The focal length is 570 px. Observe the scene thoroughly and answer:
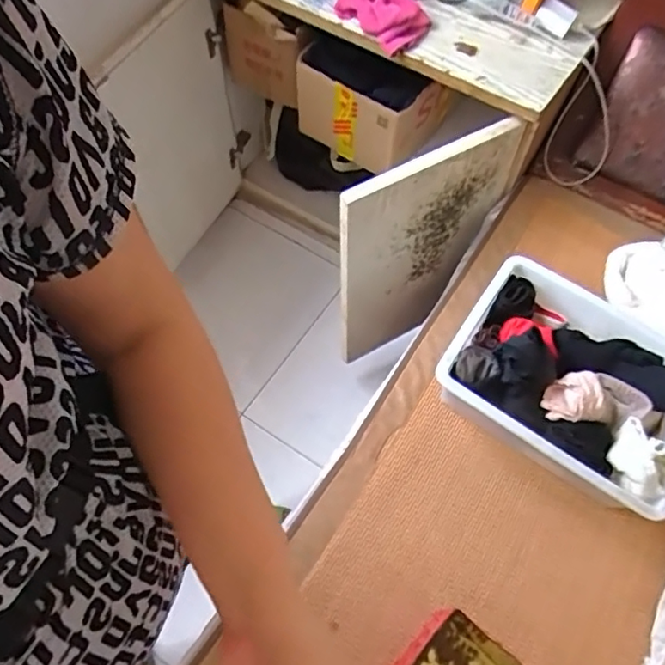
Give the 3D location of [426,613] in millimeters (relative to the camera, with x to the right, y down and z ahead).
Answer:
(129, 384, 781)

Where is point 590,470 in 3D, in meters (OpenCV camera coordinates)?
(0.351, 0.188, 0.777)

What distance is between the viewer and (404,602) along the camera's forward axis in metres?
0.789

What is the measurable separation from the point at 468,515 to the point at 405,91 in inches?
29.67

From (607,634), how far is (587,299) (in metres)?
0.481

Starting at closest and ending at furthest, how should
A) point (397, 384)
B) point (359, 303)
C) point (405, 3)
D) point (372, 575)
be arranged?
point (372, 575) < point (397, 384) < point (405, 3) < point (359, 303)

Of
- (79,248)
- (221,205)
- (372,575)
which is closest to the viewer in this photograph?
(79,248)

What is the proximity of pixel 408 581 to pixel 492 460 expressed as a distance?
220 millimetres

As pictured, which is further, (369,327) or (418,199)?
(369,327)

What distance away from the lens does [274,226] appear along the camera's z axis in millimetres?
1633

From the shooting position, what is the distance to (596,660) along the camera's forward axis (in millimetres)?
771

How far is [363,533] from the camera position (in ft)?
2.715

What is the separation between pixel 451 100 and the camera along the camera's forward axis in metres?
1.182

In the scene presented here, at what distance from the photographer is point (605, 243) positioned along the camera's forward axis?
3.509 ft

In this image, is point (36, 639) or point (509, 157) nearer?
point (36, 639)

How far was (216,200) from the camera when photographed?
4.779 ft

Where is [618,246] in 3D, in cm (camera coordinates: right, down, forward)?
(52.8, -16.0, 105.7)

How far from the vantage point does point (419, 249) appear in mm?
1110

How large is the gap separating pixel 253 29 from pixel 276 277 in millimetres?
685

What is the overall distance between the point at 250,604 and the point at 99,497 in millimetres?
113

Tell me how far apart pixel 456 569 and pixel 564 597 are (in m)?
0.156

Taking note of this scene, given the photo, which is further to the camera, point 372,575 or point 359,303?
point 359,303

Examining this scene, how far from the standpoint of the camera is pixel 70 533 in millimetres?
328
